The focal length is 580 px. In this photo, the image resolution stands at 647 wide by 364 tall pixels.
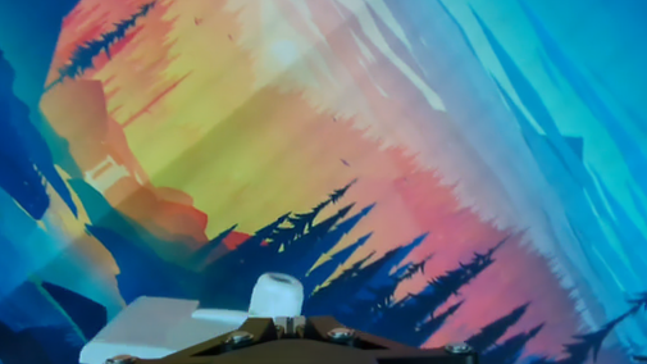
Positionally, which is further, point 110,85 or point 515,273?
point 515,273

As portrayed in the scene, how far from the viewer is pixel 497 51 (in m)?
0.46

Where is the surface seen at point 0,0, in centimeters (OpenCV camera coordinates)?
(-24.7, -13.9, 43.3)

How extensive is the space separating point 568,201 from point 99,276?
1.244 feet

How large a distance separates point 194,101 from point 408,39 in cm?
17.4

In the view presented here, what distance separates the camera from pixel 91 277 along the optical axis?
45.7 centimetres

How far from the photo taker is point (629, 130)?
0.47 metres

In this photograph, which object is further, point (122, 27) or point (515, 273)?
point (515, 273)

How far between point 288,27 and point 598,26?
24.1 centimetres

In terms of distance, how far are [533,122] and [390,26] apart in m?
0.14

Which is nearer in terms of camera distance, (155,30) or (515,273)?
(155,30)

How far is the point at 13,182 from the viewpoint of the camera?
1.465 ft

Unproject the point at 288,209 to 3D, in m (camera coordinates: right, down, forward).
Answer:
(-0.028, 0.022, 0.462)

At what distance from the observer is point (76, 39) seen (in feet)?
1.44

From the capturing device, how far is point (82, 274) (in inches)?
17.97

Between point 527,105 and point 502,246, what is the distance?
0.11 m

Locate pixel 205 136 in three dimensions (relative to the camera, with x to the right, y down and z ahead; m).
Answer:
(-0.093, -0.036, 0.451)

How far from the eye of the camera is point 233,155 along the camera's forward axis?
0.45m

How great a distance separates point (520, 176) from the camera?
46.8 centimetres

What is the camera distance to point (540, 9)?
0.46m

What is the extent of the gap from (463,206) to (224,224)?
19.1 cm
